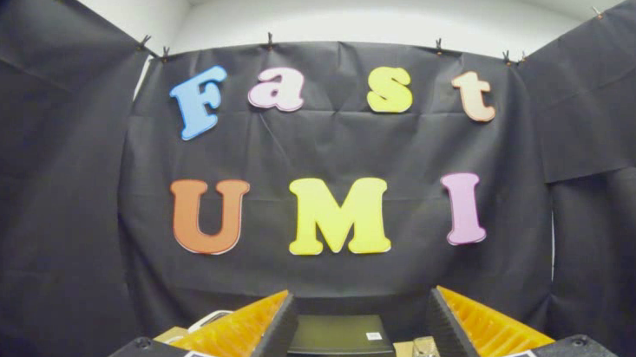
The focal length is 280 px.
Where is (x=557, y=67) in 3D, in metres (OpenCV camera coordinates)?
(1.092, -0.642, 0.884)

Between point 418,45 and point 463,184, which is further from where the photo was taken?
point 418,45

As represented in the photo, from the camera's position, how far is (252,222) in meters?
0.98

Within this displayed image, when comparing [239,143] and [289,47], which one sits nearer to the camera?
[239,143]

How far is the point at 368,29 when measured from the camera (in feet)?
4.56

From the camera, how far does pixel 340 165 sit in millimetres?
1065

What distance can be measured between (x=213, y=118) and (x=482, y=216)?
1187 millimetres

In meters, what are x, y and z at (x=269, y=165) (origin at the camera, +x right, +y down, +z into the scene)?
(-0.184, -0.055, 1.062)

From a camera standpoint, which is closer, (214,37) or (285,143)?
(285,143)

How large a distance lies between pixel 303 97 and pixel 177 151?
1.948 feet

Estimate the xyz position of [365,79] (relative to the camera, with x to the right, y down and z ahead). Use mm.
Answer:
(201, -519, 1206)

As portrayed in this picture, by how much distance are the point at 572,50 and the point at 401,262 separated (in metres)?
1.35

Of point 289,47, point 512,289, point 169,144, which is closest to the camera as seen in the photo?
point 512,289

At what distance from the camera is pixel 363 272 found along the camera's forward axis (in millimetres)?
901

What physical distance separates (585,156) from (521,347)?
1176 millimetres

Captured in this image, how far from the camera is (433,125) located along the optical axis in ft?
3.61

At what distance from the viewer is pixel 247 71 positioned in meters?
1.25

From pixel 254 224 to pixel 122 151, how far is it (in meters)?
0.73

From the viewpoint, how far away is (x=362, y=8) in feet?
4.82

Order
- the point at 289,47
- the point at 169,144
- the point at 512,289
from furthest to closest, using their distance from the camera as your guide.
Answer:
the point at 289,47 → the point at 169,144 → the point at 512,289

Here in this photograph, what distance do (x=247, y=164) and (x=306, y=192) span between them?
0.858 feet

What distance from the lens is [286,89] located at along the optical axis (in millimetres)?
1190

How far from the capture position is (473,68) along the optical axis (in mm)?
1225
